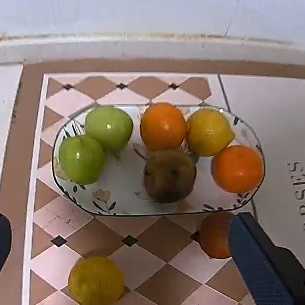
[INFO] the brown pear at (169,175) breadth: 58 mm
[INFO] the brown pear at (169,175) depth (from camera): 329 mm
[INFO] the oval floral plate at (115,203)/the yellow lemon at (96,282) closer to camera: the yellow lemon
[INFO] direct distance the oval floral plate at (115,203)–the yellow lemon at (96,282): 108 mm
